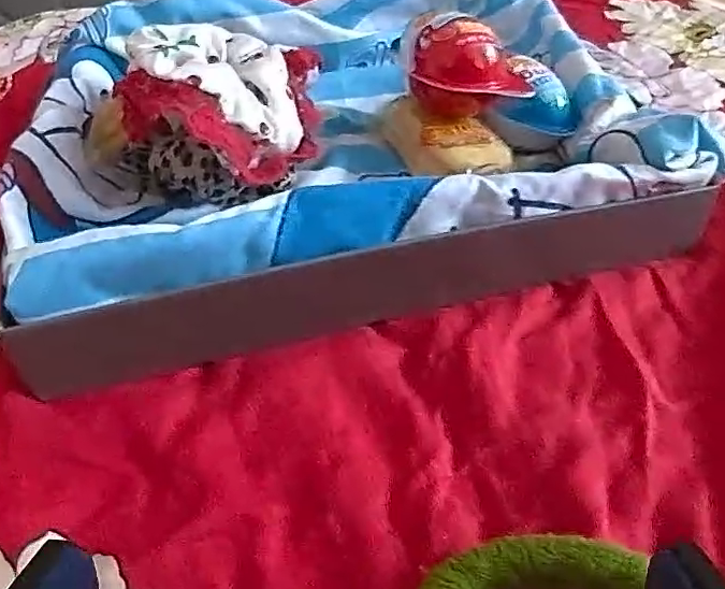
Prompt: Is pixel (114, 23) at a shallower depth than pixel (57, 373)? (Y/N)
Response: N

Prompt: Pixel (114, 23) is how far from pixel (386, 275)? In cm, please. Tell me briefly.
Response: About 23.0 centimeters apart.

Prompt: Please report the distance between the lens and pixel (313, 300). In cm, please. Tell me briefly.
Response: Roughly 23.4 centimeters.

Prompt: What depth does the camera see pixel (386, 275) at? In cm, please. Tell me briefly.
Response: Close to 23.7 centimeters.

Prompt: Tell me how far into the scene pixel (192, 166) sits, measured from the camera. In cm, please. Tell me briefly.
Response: 25.6 centimeters from the camera.

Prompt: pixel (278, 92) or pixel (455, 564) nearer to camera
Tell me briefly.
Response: It's pixel (455, 564).

